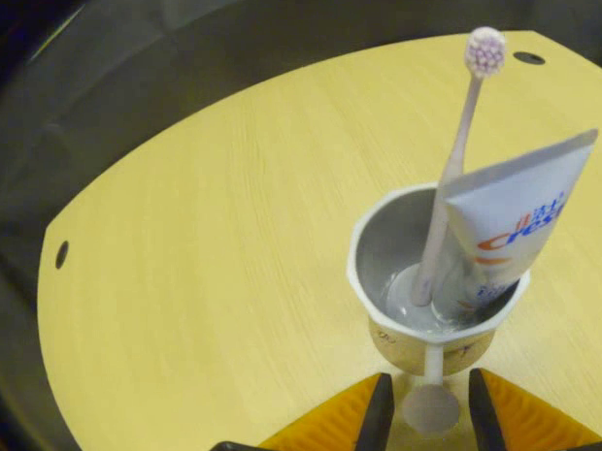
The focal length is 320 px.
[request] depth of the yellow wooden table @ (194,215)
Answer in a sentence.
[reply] The distance between the camera and the yellow wooden table @ (194,215) comes out to 378 mm.
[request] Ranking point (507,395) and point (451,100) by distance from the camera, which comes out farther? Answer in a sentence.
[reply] From the camera's viewpoint, the farther of point (507,395) and point (451,100) is point (451,100).
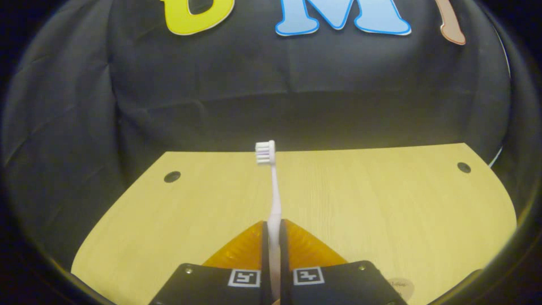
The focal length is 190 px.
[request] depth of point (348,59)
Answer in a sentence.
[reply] The distance between the camera and point (348,59) comes out to 385 mm.
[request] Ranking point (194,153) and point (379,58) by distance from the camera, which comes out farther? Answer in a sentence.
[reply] From the camera's viewpoint, the farther of point (194,153) and point (379,58) is point (194,153).
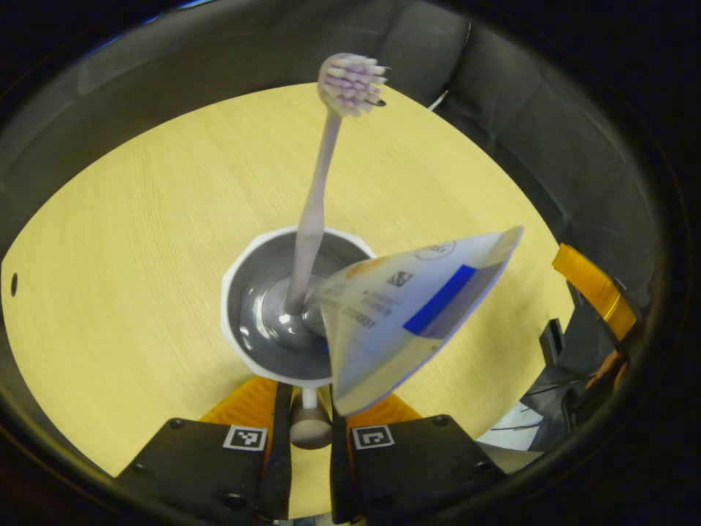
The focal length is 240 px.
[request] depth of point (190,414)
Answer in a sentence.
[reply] The distance between the camera and point (190,414) comes out to 150 mm.
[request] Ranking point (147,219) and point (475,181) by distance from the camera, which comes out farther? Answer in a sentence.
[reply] From the camera's viewpoint, the farther of point (147,219) and point (475,181) is point (475,181).
